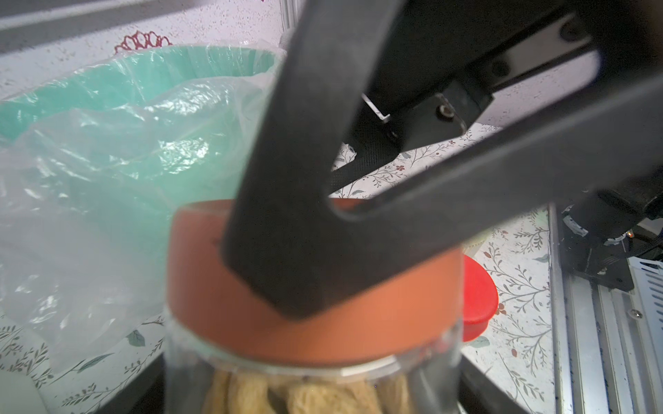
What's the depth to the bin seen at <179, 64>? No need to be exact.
Approximately 0.28 m
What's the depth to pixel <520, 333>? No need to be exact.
Approximately 0.30 m
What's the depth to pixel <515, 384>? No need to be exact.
Approximately 0.26 m
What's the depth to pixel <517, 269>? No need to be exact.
Approximately 0.35 m
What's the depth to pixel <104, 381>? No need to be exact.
Approximately 0.28 m
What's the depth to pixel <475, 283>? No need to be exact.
Approximately 0.21 m
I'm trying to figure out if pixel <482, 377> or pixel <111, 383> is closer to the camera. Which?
Pixel <482, 377>
